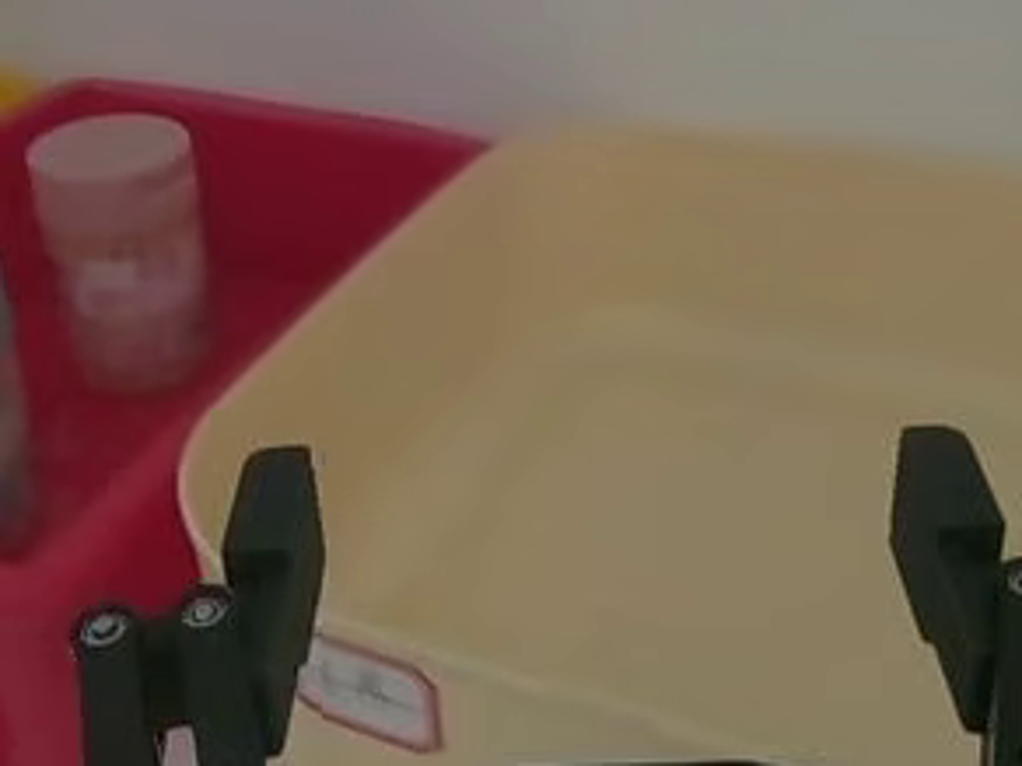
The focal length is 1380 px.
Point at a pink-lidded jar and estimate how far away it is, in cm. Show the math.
Position in the image: (113, 176)
Edges: (104, 115), (143, 389)
Apparent size = √((143 - 104)² + (389 - 115)²) = 277 px
Actual size ≈ 8.9 cm
Depth = focal length × actual size / apparent size = 1380 × 8.9 / 277 = 44.3 cm
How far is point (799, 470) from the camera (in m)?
0.421
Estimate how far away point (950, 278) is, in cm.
44.1
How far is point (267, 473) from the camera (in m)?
0.167
